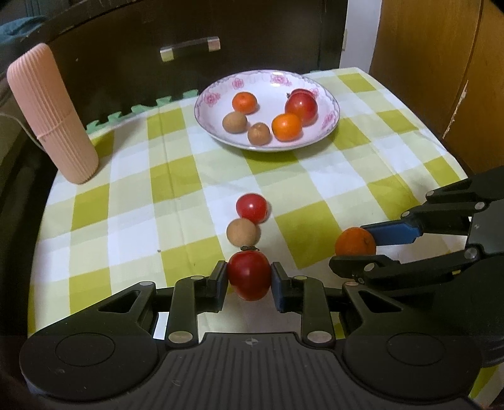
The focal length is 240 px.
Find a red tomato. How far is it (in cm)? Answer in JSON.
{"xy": [249, 269], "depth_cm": 14.3}
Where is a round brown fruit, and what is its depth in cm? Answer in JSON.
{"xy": [260, 136], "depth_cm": 24.9}
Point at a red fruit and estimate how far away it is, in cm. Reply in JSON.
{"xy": [301, 104], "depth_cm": 25.5}
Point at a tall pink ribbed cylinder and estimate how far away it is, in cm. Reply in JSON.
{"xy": [63, 147], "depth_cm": 19.9}
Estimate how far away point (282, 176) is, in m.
0.250
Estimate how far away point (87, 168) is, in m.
0.243
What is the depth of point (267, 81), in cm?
32.0
